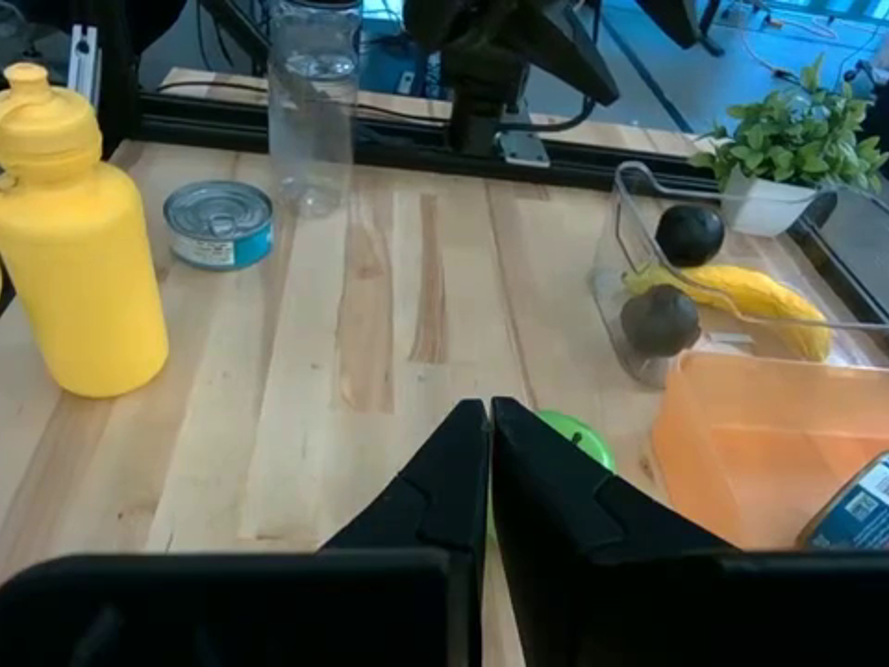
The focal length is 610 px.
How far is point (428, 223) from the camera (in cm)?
58.0
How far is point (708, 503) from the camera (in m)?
0.344
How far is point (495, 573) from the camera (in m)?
0.339
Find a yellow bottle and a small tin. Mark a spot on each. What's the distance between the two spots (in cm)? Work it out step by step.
Yellow bottle: pixel (60, 210), depth ≈ 29.4 cm
Small tin: pixel (215, 210), depth ≈ 48.9 cm
Offset in the image plane ≈ 3.8 cm
Depth offset = 48.9 − 29.4 = 19.5 cm
Total distance = √(offset in the image plane² + depth offset²) = √(3.8² + 19.5²) = 19.9 cm
